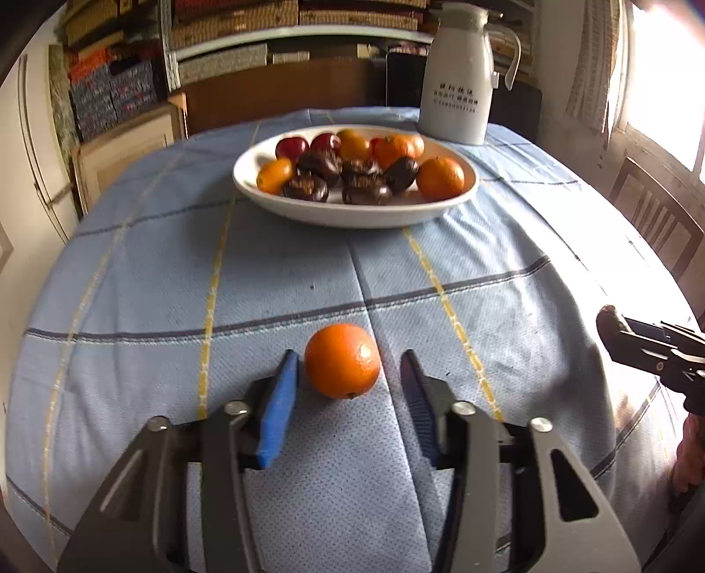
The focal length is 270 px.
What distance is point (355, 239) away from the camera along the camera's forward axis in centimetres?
21.6

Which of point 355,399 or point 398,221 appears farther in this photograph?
point 398,221

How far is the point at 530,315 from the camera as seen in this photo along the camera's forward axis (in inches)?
6.52

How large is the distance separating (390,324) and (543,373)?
0.354 ft

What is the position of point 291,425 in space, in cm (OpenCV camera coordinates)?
(-2.9, 6.7, 12.1)

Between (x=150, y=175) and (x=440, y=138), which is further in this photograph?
(x=440, y=138)

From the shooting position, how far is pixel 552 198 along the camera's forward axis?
0.986ft

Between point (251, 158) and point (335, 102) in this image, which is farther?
point (335, 102)

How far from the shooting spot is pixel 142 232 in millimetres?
231

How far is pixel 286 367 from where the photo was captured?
0.105m

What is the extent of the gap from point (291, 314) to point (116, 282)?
182mm

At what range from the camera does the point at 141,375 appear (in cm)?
13.0

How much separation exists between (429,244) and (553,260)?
0.133 meters

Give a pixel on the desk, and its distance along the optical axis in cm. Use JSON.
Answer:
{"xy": [265, 287], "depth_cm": 18.2}

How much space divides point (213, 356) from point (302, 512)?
10.1 centimetres

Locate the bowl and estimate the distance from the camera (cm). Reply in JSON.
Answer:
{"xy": [353, 215], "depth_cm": 18.0}

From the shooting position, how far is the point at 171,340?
0.150 m

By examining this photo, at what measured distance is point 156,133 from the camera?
0.773m

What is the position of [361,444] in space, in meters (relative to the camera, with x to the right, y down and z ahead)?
(0.006, 0.074, 0.115)
